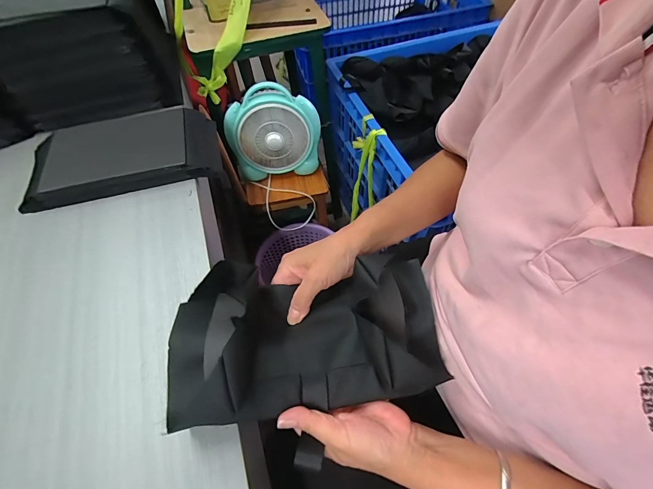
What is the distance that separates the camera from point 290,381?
340 millimetres

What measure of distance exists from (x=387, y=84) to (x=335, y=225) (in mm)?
624

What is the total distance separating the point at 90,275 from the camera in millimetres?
476

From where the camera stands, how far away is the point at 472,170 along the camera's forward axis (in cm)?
28.4

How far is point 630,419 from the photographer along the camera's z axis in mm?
181

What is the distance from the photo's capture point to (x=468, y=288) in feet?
1.125

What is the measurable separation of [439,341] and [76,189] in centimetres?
55.7

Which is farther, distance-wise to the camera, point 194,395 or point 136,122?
point 136,122

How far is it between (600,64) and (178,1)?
2.905 ft

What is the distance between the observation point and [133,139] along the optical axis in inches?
25.10

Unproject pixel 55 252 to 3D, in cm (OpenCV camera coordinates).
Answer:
(-39.4, 1.1, 49.0)

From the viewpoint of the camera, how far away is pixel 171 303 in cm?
42.9

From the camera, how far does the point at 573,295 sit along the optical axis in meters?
0.219

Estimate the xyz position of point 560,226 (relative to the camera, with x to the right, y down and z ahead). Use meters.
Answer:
(0.147, -0.011, 0.211)

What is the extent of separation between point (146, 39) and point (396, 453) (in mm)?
705

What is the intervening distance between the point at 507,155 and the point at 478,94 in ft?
0.388

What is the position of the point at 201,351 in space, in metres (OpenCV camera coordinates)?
(-0.129, 0.110, 0.345)

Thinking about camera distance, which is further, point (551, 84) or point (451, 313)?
point (451, 313)

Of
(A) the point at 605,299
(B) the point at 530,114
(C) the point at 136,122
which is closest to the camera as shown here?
(A) the point at 605,299

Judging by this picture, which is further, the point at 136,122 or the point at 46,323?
the point at 136,122

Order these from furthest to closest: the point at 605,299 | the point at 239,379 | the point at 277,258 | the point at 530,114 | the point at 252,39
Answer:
the point at 277,258 > the point at 252,39 > the point at 239,379 > the point at 530,114 > the point at 605,299

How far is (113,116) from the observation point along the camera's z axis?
2.062 ft

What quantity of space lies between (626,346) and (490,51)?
0.842 feet
